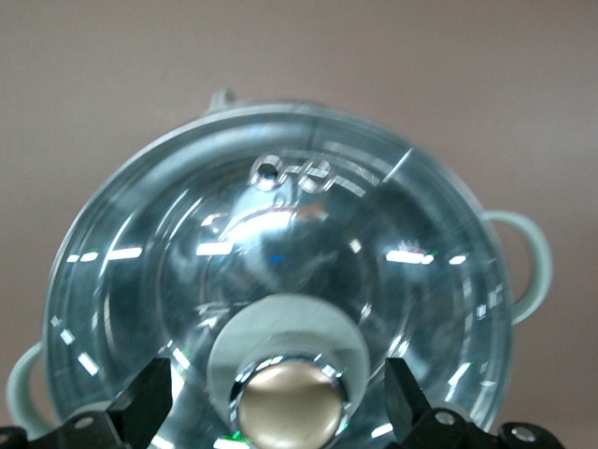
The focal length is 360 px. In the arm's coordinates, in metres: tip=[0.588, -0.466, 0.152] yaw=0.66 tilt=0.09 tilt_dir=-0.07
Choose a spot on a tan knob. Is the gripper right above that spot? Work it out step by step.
Tan knob: at (285, 412)
Spot straight below the gripper: (279, 365)
Gap right in the picture: about 0.002 m
Gap up in the picture: about 0.000 m
Picture right, in the arm's axes = (cos(yaw), sin(yaw)) = (cos(0.66), sin(0.66)) = (0.790, 0.613)
Picture up, in the arm's axes = (-sin(yaw), cos(yaw)) = (-0.613, 0.790)
Move = gap right * picture right + gap up * picture up = 0.002 * (0.790, 0.613) + 0.000 * (-0.613, 0.790) = (0.002, 0.001) m
New position = tip + move = (0.588, -0.466) + (0.002, 0.001) = (0.590, -0.465) m
Length of the move = sqrt(0.002^2 + 0.001^2) = 0.002 m
Lined up (within 0.02 m)? 0.002 < 0.02, so yes
